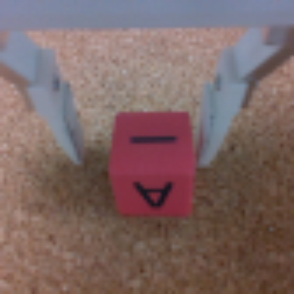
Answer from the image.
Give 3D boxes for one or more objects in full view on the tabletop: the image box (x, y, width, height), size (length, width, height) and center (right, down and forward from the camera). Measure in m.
1. red cube: [108, 112, 88, 105], [0.035, 0.033, 0.037], [0.003, 0.009, 0.169] m

